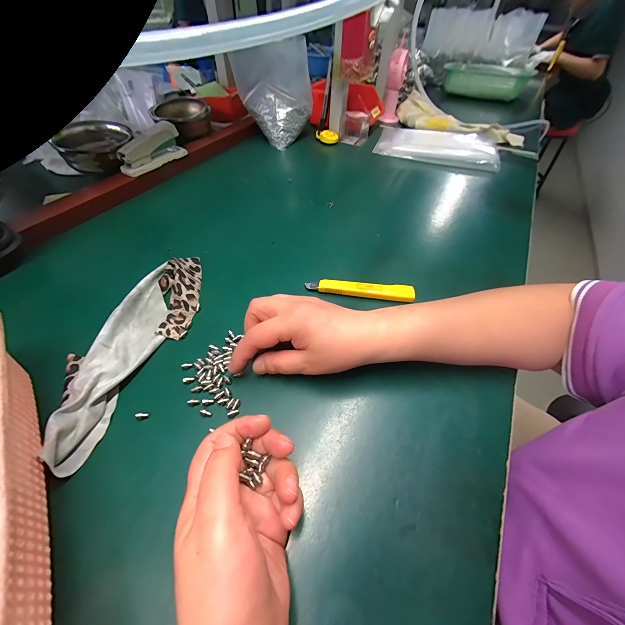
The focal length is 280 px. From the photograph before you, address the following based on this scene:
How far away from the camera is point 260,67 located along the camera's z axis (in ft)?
1.964

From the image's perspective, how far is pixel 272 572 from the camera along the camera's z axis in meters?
0.157

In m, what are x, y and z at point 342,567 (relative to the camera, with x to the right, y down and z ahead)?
(0.019, 0.165, 0.182)

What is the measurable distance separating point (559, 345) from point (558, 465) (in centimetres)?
9.8

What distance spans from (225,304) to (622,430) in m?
0.356

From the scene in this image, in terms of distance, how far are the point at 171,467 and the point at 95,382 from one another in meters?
0.103

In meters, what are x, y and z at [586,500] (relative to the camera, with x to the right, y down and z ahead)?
(0.182, 0.125, 0.187)

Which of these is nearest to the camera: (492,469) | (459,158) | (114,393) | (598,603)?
(598,603)

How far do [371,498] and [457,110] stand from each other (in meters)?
1.431

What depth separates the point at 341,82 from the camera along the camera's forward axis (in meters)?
0.619

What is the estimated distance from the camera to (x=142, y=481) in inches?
8.36

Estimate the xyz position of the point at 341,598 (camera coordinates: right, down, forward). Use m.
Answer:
(0.018, 0.175, 0.173)

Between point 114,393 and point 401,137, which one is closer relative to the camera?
point 114,393

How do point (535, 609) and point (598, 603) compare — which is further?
point (535, 609)

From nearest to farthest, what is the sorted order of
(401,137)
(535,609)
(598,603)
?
(598,603) < (535,609) < (401,137)

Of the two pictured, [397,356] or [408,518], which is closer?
[408,518]

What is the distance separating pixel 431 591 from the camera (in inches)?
6.84

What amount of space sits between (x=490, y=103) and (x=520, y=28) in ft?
1.737

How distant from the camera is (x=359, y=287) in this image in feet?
1.112

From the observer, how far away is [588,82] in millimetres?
1491

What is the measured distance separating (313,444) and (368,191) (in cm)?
62.9

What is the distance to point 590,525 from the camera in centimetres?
17.7

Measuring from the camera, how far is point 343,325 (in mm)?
241
